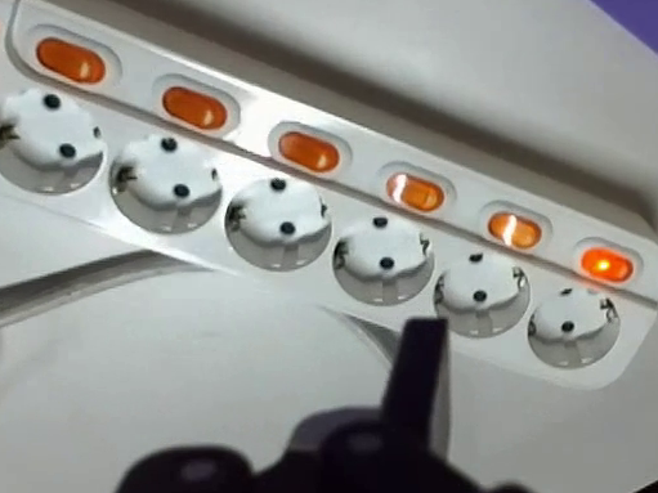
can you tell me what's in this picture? a white power strip with six sockets and six orange switches, one of them glowing, with a dark gripper at the bottom of the view.
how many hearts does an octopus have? three hearts
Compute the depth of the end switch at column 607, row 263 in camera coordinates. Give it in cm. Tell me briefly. Roughly 36.9 cm.
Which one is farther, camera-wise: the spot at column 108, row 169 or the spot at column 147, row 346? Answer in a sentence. That would be the spot at column 147, row 346.
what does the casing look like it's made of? it looks like it's made of shiny white plastic.
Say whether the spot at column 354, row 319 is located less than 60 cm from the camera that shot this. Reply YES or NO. YES
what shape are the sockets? round, with recessed centres
